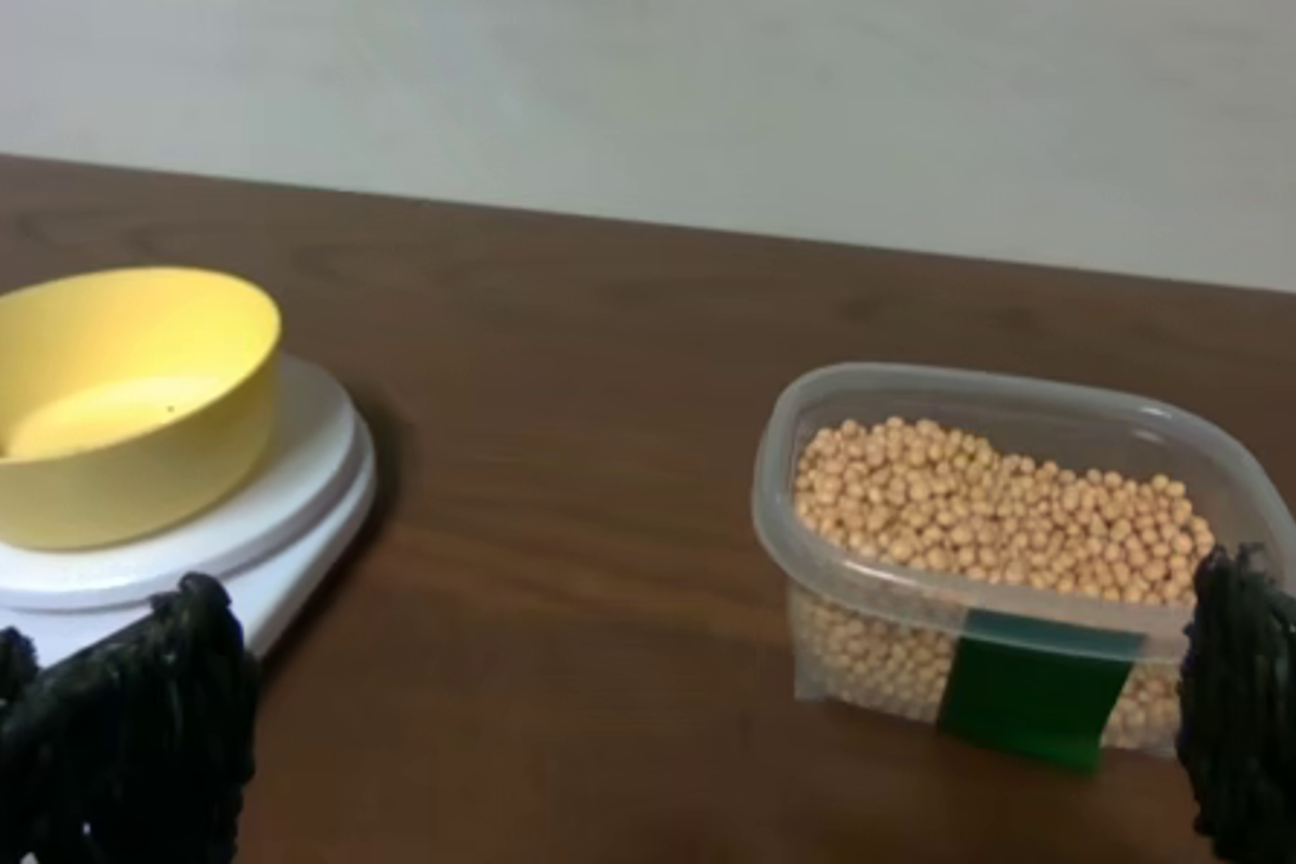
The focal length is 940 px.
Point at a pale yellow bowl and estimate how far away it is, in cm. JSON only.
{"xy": [73, 410], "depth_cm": 34.3}
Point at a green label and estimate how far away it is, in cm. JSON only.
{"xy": [1033, 691], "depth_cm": 26.2}
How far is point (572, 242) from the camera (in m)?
0.599
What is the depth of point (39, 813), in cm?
6.9
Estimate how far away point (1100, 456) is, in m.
0.327
